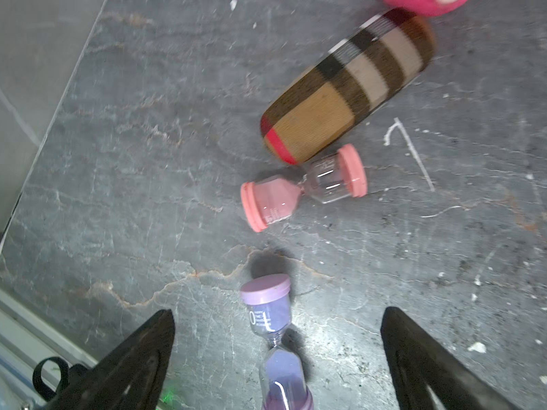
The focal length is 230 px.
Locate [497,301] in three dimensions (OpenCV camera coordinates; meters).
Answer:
(0.188, 0.076, 0.191)

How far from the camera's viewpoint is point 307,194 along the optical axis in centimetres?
20.6

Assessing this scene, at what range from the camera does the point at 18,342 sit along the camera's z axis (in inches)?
10.61

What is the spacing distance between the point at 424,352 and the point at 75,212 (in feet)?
1.107

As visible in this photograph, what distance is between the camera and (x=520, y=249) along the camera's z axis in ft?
0.622

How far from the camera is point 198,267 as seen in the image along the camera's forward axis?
23.7 cm

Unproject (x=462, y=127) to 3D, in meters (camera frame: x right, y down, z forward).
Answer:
(0.168, -0.065, 0.199)

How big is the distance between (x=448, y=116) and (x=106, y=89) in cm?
36.4

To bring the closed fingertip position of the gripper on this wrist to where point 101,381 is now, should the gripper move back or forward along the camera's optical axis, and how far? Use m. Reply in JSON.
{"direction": "back", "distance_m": 0.032}

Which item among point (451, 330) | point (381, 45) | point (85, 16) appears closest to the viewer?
point (381, 45)

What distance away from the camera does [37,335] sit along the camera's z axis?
26.7 cm

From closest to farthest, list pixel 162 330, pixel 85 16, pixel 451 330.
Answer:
pixel 162 330 < pixel 451 330 < pixel 85 16

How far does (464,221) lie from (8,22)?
507 mm

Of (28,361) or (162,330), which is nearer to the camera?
(162,330)

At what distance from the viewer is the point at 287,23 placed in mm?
231

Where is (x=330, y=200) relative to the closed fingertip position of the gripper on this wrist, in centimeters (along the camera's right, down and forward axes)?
(4.7, -5.1, 9.9)

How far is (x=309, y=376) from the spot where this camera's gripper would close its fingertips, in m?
0.158

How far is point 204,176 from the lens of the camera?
239 millimetres

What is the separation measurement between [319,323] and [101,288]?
0.234 meters

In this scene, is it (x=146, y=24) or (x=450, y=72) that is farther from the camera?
(x=146, y=24)

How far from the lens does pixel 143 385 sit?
0.267 ft

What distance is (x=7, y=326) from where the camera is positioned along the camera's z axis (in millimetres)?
273

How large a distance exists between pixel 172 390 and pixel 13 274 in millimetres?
231

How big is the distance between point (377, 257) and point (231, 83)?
218mm

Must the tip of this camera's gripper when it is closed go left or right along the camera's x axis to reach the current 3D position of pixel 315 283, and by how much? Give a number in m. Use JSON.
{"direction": "right", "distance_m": 0.037}

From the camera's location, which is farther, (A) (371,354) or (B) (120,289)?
(B) (120,289)

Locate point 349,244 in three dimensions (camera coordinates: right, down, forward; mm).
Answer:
(71, 33, 213)
